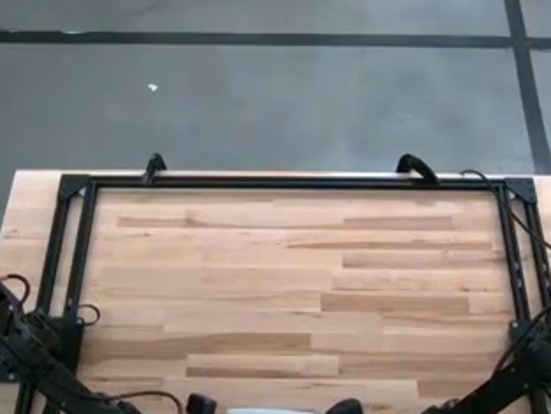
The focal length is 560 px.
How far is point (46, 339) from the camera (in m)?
0.896
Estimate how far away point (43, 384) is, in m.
0.692
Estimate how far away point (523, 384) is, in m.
0.685
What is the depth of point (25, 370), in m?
0.673
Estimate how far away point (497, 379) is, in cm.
70.6
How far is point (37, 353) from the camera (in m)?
0.677
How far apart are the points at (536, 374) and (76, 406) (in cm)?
57.8
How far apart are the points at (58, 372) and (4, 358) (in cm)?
6.9
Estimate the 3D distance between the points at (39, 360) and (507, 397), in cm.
57.9
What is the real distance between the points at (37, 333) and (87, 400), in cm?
21.3
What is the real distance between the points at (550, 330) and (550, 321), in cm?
1.4
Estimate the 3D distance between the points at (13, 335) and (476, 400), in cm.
58.2
